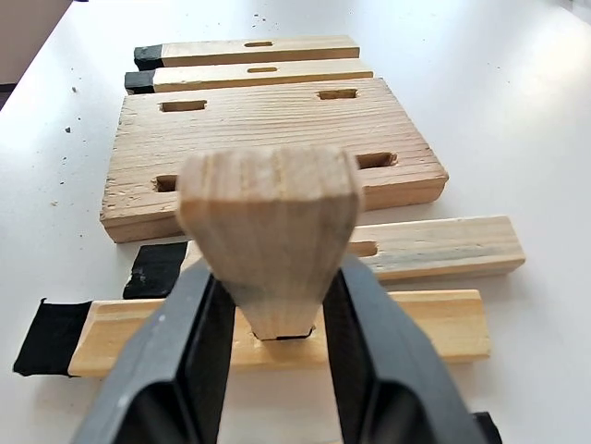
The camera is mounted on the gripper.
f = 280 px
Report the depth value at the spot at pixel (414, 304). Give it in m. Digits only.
0.134
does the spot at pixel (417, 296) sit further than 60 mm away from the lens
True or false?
True
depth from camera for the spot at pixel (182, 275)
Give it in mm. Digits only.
76
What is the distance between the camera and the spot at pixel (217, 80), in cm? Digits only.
23.1
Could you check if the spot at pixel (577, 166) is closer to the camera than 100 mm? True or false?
False
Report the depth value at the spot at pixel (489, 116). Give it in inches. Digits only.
9.4
